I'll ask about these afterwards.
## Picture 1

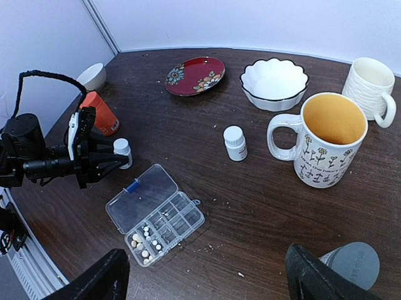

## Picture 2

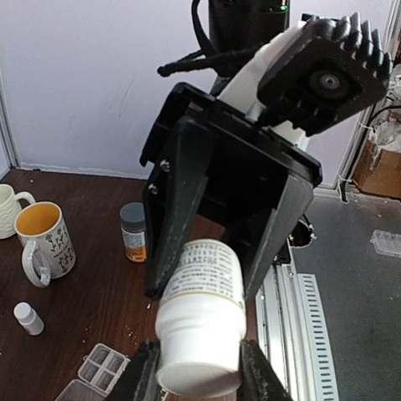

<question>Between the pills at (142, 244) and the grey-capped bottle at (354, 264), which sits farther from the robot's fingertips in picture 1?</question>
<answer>pills</answer>
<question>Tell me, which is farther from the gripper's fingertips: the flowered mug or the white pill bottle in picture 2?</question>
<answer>flowered mug</answer>
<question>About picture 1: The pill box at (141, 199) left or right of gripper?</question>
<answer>left</answer>
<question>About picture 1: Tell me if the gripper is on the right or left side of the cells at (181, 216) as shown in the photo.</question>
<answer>right</answer>
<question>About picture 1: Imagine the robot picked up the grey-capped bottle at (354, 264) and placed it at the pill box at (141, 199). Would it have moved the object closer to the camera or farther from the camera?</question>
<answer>farther</answer>
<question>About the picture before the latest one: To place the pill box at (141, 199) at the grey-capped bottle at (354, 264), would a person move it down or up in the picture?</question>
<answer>down</answer>
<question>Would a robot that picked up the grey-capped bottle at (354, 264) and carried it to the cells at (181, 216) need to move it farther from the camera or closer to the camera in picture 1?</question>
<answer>farther</answer>
